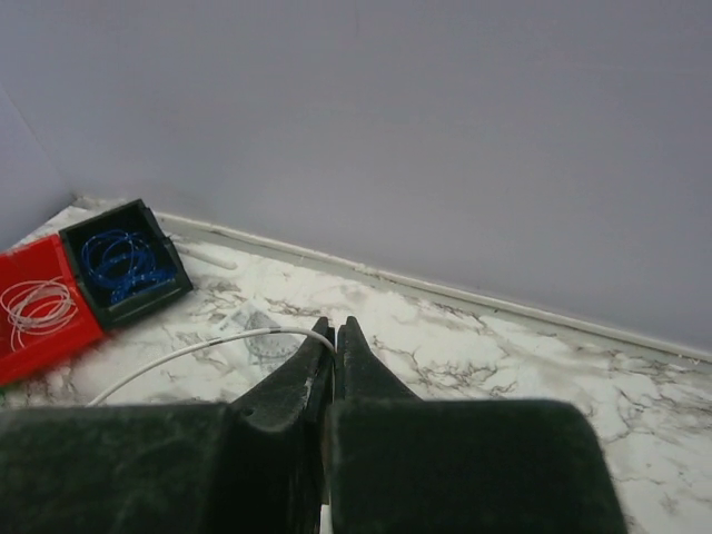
Between the point at (693,439) and the point at (101,307), the one that lies farther from the camera is the point at (101,307).
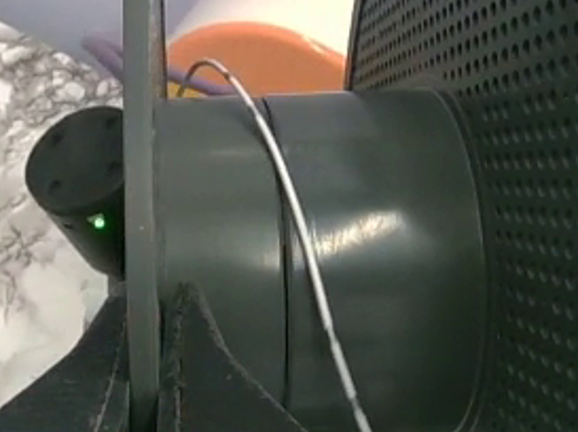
Between the point at (485,174) and the point at (312,15), the one that lies farther from the camera is the point at (312,15).
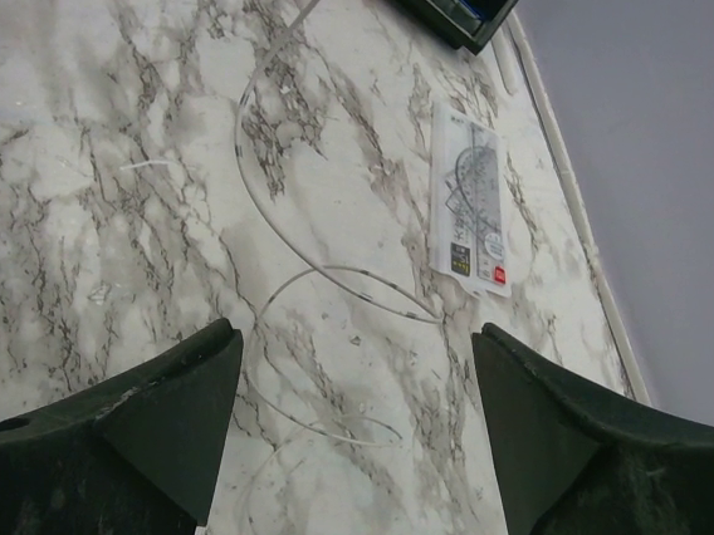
Between the point at (209,75) and the point at (128,140), the one that lies farther from the camera is the point at (209,75).
